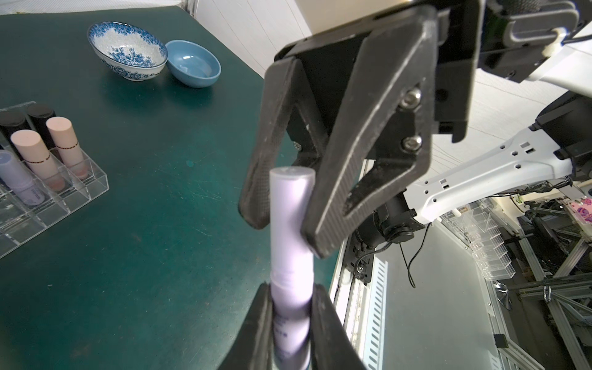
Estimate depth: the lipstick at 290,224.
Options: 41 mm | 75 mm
75 mm
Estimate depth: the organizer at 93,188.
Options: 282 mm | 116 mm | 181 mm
282 mm
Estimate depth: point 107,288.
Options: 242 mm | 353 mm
242 mm
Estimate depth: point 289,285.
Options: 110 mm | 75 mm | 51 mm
75 mm
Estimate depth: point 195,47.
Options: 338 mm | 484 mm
484 mm
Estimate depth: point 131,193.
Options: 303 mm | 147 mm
303 mm
